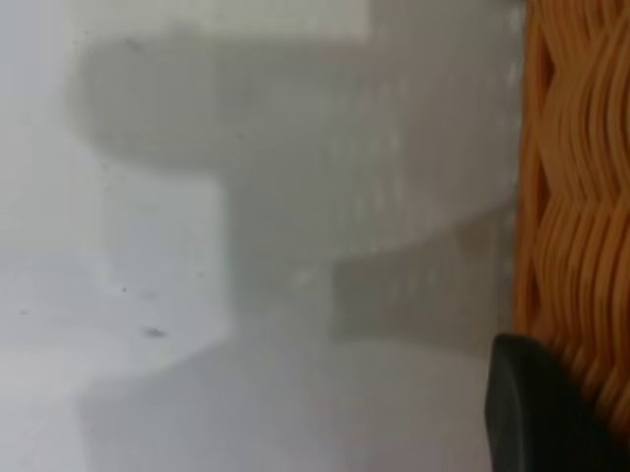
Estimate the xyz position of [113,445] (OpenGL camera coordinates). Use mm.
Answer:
(-55, -54, -161)

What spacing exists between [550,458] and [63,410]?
4.87 inches

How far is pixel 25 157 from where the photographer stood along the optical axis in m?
0.150

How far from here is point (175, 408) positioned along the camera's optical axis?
0.533ft

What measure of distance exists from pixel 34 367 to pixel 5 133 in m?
0.059

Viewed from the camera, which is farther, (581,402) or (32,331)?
(32,331)

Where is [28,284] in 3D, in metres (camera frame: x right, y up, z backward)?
(-0.074, -0.010, -0.153)

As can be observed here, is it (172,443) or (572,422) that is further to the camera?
(172,443)

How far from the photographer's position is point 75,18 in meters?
0.146

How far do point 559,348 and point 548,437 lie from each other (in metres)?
0.036

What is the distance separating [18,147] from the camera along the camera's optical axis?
0.150 meters

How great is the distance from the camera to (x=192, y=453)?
165mm

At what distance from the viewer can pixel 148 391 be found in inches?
6.33

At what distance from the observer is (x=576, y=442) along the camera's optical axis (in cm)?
8.8

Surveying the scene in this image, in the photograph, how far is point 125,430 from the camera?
161mm

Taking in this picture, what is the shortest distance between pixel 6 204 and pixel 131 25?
5.4 cm

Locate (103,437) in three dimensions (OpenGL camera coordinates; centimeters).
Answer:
(-5.7, -5.1, -16.0)

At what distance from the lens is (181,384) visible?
162 mm

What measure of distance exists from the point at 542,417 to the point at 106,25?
12.9 cm
